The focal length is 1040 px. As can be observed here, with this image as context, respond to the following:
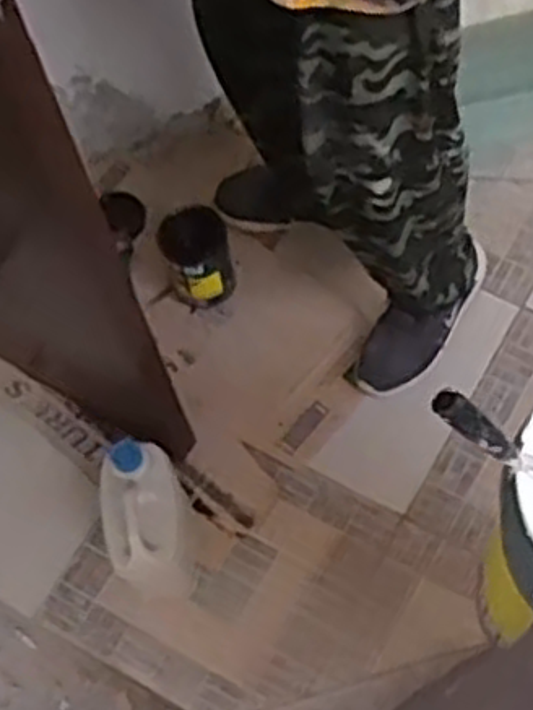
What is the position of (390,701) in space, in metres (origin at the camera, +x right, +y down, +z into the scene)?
(0.182, 0.507, 1.467)

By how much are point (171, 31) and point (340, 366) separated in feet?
2.04

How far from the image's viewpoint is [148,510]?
1.38 meters

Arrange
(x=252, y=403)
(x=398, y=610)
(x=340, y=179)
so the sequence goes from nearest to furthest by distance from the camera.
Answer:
(x=340, y=179), (x=398, y=610), (x=252, y=403)

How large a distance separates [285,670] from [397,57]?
87.7cm

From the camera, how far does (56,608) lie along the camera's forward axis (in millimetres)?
1573

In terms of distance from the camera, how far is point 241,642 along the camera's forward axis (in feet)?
5.00

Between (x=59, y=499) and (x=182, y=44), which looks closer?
(x=59, y=499)

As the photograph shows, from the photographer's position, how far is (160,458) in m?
1.43

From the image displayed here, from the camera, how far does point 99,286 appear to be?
4.439 ft

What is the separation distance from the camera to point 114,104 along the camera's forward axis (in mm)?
1861

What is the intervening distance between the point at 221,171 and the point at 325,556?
29.80 inches

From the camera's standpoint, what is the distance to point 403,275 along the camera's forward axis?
1.49 metres

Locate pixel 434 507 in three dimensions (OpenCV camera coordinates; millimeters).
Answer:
(256, 233, 1557)

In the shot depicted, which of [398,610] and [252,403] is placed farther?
[252,403]

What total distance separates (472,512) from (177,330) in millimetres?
584

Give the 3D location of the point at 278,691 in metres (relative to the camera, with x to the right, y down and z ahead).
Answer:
(0.017, 0.498, 1.491)

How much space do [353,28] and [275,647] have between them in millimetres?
888

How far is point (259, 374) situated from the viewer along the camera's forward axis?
1.73 m

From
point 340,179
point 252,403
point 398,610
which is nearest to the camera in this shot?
point 340,179

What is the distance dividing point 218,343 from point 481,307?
444 mm

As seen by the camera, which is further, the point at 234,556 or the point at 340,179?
the point at 234,556

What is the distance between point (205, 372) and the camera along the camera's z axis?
1742 millimetres
